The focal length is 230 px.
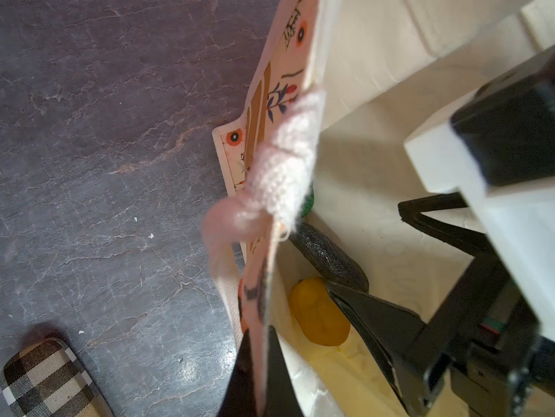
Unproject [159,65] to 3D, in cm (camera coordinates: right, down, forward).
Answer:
(-17.0, -19.0, 31.9)

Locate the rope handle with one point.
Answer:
(284, 162)

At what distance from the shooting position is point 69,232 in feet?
0.91

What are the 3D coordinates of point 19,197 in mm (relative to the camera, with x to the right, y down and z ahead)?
(-327, -13, 268)

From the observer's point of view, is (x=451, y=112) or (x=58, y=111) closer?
(x=451, y=112)

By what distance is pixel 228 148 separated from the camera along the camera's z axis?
326 millimetres

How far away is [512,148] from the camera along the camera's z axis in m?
0.08

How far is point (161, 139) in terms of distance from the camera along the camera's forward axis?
0.31 meters

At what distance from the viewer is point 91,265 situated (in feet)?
0.92

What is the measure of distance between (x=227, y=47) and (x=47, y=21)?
0.24 metres

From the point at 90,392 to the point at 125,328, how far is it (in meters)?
0.07

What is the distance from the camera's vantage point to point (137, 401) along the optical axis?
0.922 ft

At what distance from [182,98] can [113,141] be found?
0.361 ft

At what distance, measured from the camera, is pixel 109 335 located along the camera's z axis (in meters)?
0.28

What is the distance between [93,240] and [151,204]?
3.30 inches

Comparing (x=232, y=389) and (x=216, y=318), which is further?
(x=216, y=318)

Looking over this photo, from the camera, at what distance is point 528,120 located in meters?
0.07

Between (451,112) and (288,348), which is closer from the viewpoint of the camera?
(451,112)
